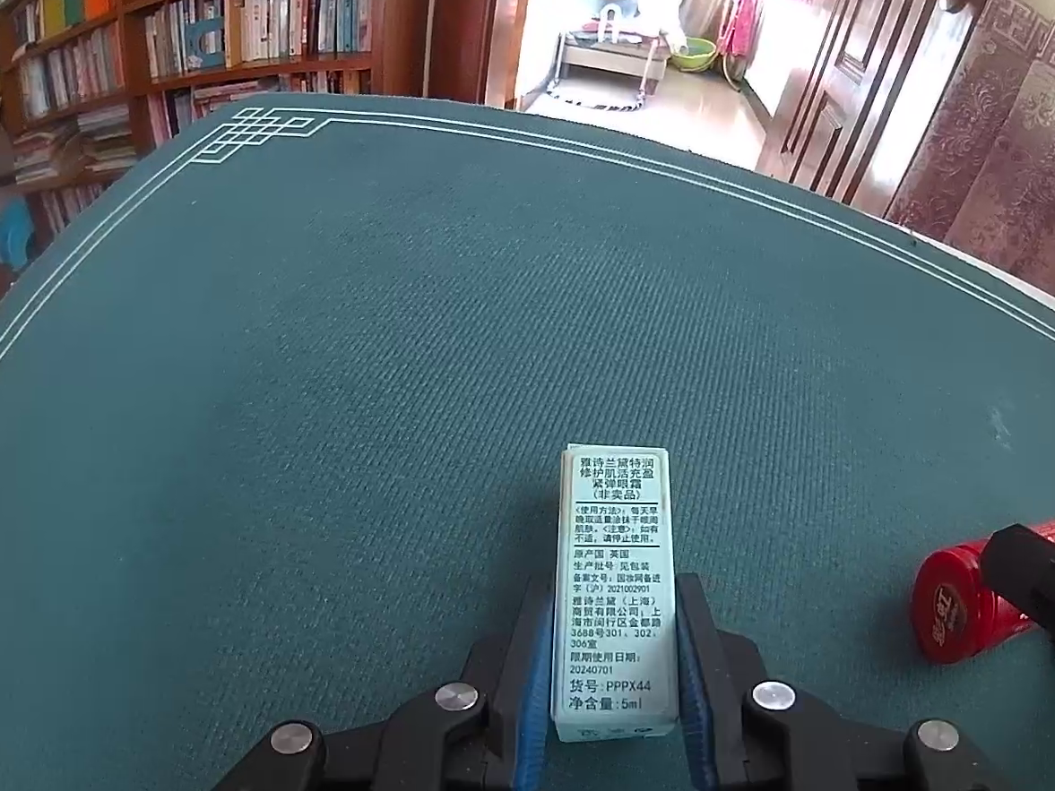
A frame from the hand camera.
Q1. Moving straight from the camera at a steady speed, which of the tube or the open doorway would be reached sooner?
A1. the tube

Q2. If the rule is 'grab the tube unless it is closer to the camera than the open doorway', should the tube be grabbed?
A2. no

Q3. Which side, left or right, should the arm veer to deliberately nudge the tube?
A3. right

